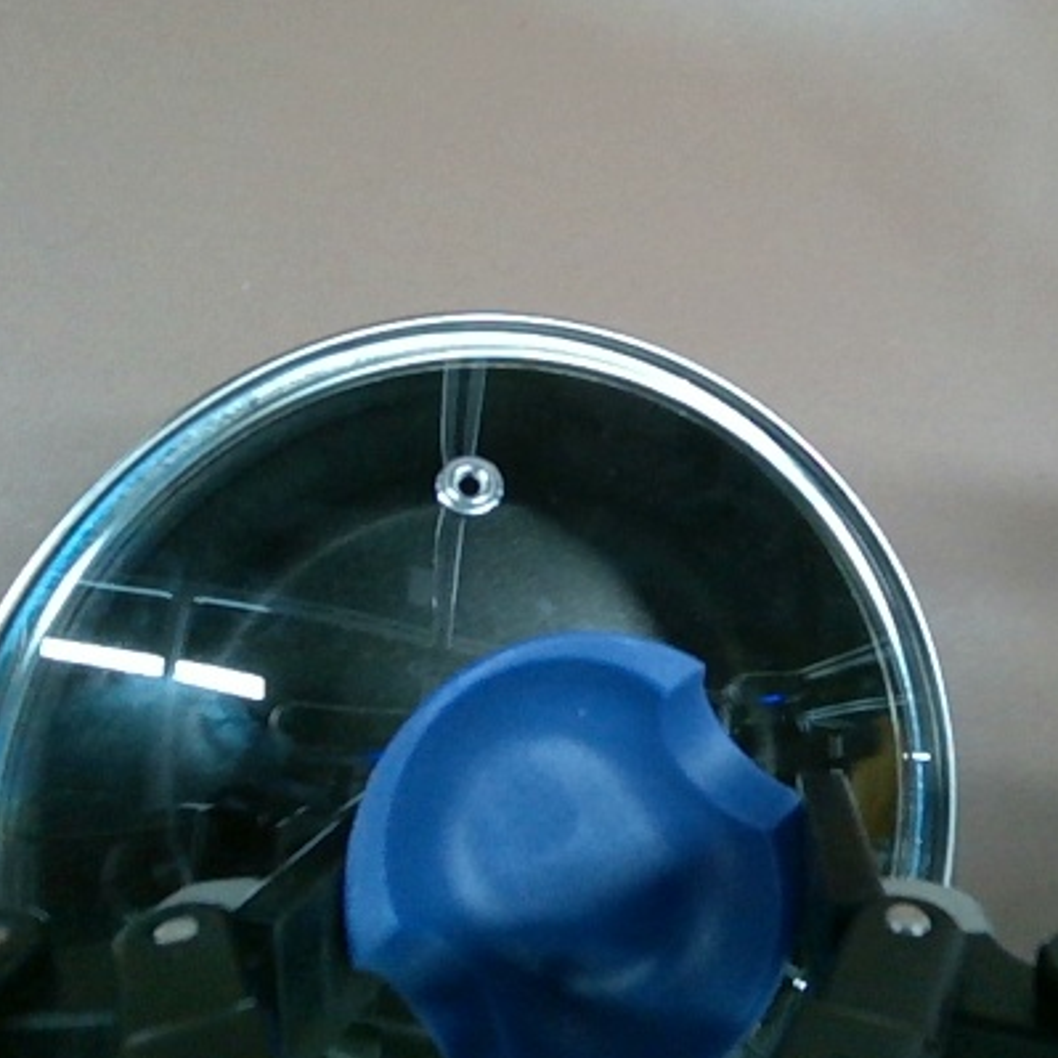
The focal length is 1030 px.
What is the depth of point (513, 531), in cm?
19.9
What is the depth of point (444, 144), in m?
0.293
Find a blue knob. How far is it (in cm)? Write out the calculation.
Location: (574, 865)
Edge pixels: (348, 865), (802, 865)
Size in pixels = 802 − 348 = 454 px
Actual size ≈ 5.7 cm
Depth = focal length × actual size ÷ size in pixels = 1030 × 5.7 ÷ 454 = 12.9 cm
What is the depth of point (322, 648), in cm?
18.9
